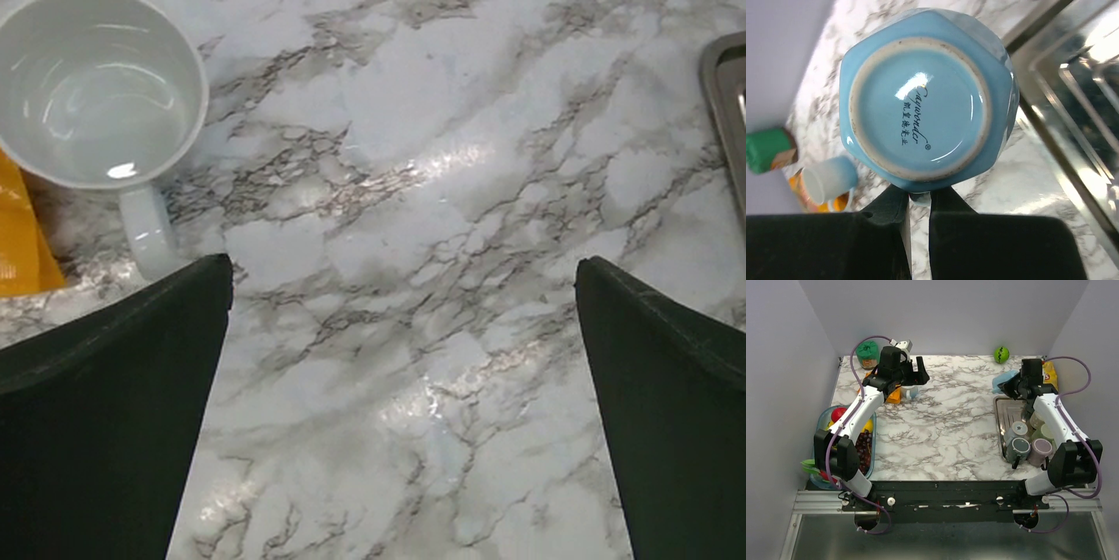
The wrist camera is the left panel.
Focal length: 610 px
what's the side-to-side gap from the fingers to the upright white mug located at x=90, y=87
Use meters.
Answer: Left: 0.177 m
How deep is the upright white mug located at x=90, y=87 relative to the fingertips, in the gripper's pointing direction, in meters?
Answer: 0.175 m
